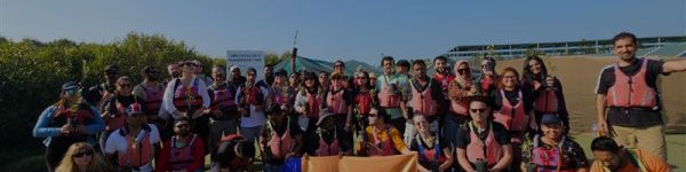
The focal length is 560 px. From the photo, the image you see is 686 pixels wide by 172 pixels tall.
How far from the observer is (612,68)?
5.09 m

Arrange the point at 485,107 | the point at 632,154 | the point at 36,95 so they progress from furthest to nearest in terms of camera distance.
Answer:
the point at 36,95 → the point at 485,107 → the point at 632,154

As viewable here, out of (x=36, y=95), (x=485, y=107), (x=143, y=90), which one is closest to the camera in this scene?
(x=485, y=107)

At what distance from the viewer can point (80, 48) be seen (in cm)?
1933

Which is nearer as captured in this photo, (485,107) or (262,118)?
(485,107)

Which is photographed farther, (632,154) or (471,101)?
(471,101)

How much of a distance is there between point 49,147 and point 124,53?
15.2 metres

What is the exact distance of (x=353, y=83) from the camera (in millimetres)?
8086

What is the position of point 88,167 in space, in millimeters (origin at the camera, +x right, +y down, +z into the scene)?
(-2360, 758, 5156)

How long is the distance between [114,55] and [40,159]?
9.68m

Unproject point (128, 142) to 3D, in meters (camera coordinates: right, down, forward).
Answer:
(-2.38, 0.63, 6.17)

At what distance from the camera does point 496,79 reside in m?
6.68

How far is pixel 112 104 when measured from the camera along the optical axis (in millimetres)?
6812

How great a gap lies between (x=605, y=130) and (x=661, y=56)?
32.0 feet

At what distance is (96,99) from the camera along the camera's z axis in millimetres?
7023

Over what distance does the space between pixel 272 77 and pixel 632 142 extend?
5.21 m

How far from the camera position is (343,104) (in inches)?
299

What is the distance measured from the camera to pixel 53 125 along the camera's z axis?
6.09 metres

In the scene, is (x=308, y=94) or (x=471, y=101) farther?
(x=308, y=94)

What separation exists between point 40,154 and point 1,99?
1.36m

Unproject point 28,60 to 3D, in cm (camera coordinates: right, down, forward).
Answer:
(-719, -59, 1269)

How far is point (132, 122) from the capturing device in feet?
20.4

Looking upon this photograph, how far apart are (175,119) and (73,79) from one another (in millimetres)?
9198
